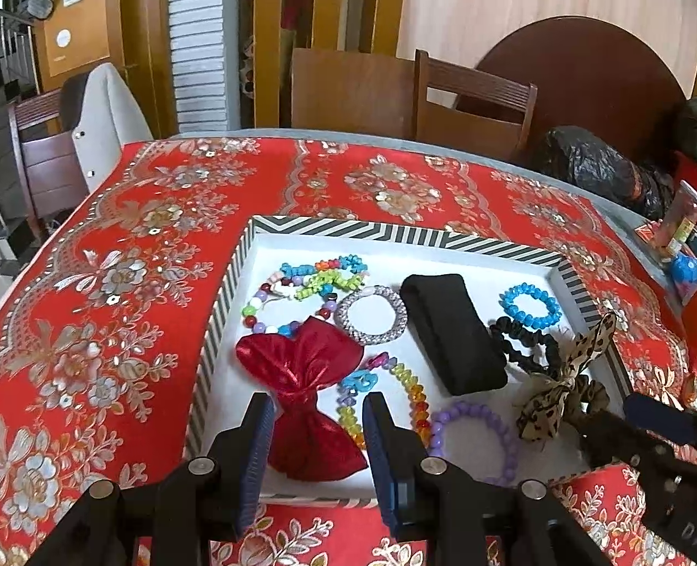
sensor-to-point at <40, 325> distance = 21.5 cm
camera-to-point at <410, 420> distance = 20.5 cm
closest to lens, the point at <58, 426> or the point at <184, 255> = the point at <58, 426>
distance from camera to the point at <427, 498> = 6.6 cm
